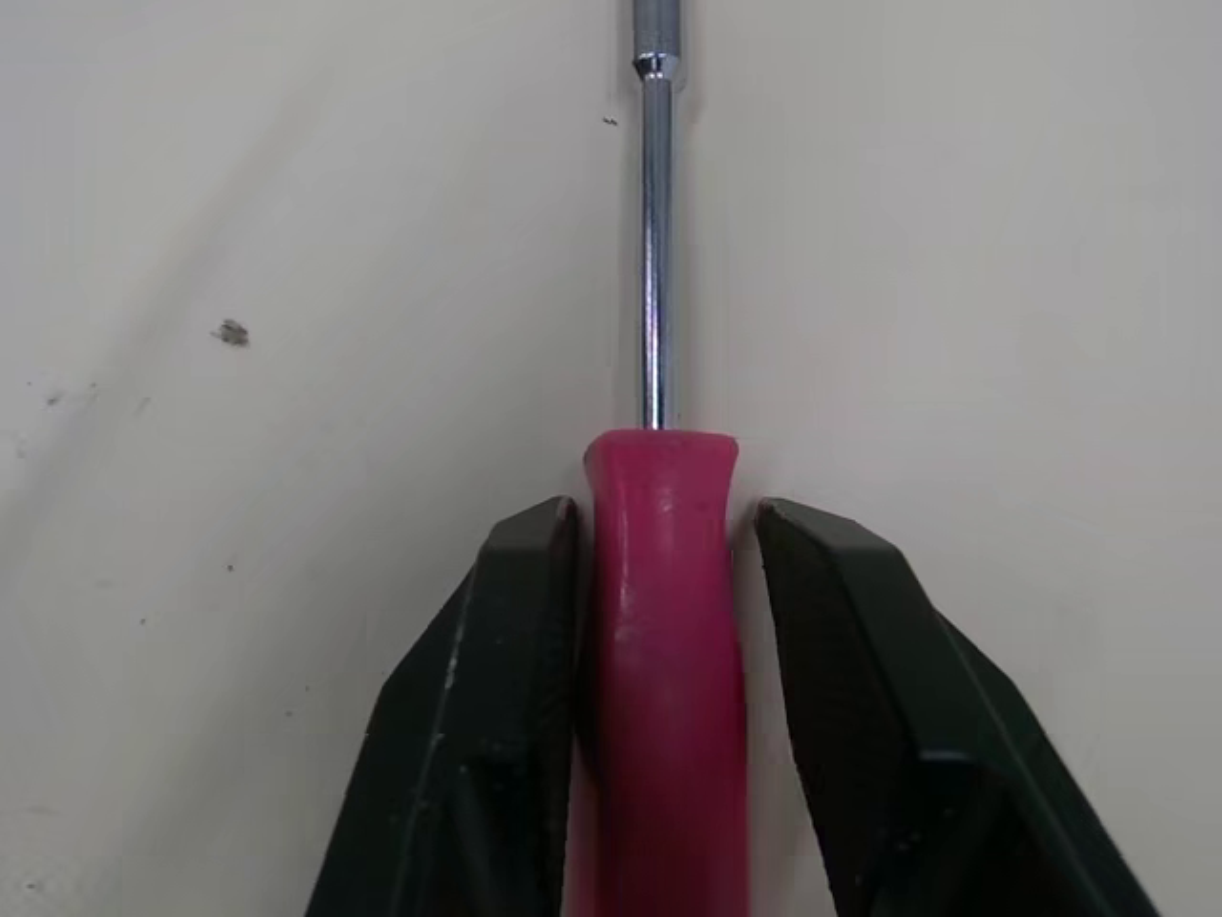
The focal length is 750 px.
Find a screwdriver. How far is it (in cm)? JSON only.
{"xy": [669, 746], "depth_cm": 8.1}
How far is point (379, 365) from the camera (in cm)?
10.1
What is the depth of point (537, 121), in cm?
10.8
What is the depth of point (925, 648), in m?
0.065
